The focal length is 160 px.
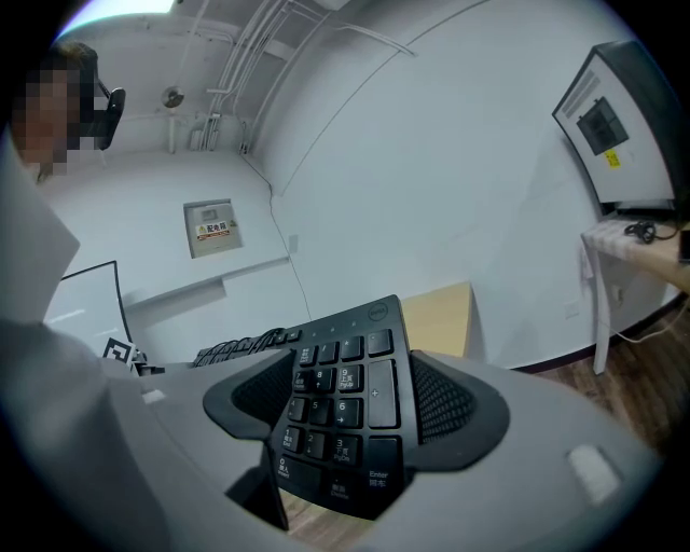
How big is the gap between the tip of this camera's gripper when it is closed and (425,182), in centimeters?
27.2

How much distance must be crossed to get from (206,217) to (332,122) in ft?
2.466

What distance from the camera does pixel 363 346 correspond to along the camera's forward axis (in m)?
0.095

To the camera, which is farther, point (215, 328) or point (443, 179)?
point (215, 328)

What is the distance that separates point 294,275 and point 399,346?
2.688 feet

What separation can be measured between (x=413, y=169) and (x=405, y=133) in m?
0.063

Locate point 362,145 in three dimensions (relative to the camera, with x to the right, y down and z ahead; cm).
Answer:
(3.2, -25.1, 27.0)

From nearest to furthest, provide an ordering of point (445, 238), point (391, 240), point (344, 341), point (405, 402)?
point (405, 402) → point (344, 341) → point (445, 238) → point (391, 240)

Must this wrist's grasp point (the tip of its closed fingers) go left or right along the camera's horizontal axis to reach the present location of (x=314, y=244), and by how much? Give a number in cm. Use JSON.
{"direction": "left", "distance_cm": 10.9}

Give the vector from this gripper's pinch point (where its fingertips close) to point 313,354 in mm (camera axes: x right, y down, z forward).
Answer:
(-15, 1, -6)

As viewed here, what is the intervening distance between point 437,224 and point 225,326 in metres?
0.889

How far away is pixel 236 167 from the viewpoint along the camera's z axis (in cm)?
72.2

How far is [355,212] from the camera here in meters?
0.374

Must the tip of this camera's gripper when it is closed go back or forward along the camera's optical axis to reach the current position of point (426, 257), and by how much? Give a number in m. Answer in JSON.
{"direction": "forward", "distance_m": 0.204}

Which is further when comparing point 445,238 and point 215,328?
point 215,328

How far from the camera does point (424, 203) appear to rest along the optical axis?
25.3 centimetres

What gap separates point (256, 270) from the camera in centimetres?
74.8

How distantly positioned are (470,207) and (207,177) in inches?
43.08

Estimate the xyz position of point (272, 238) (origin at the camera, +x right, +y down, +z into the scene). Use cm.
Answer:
(-38.5, -17.7, 79.3)

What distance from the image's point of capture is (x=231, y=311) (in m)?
0.669

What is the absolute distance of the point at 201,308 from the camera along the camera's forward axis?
58.6cm

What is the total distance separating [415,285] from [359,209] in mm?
219

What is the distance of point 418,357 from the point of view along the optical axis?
0.075 metres

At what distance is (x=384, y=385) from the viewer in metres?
0.071

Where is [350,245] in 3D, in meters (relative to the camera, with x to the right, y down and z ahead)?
(0.012, -0.077, 0.450)

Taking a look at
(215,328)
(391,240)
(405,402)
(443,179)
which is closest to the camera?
(405,402)

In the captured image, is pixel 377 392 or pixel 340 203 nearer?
pixel 377 392
